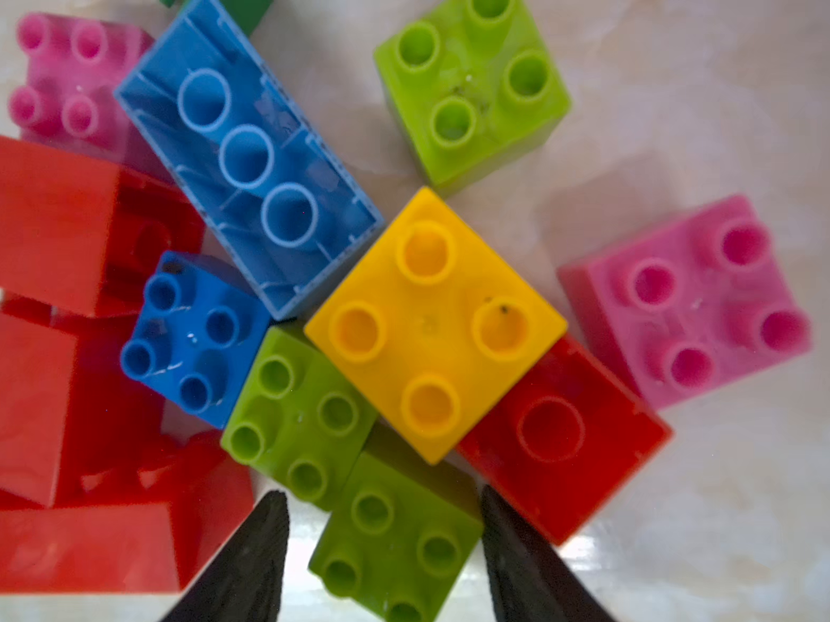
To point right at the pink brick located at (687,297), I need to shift 60 mm to the right and 57 mm up.
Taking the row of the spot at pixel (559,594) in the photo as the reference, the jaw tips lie above it.
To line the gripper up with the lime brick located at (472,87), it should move 18 mm to the right and 93 mm up.
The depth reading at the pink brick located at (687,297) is 71 mm.
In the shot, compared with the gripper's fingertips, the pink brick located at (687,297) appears higher.
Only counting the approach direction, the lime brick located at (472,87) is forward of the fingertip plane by 25 mm.
